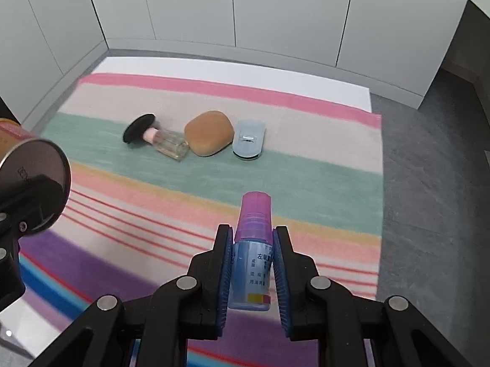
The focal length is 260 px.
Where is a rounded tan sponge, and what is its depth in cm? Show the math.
Position in the image: (209, 132)
Endpoints: (188, 144), (229, 121)
Apparent size = √((229 - 188)² + (144 - 121)²) = 47 px
True size ≈ 6.1 cm
Distance from the camera = focal length · true size / apparent size = 260 · 6.1 / 47 = 33.7 cm
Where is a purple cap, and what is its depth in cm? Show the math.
Position in the image: (255, 204)
Endpoints: (239, 215), (270, 219)
Apparent size = √((270 - 239)² + (219 - 215)²) = 31 px
True size ≈ 1.4 cm
Distance from the camera = focal length · true size / apparent size = 260 · 1.4 / 31 = 11.7 cm
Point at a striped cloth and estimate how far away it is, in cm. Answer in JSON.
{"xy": [141, 212], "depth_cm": 28.1}
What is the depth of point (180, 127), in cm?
35.2
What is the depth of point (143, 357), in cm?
4.4
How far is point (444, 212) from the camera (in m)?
0.734
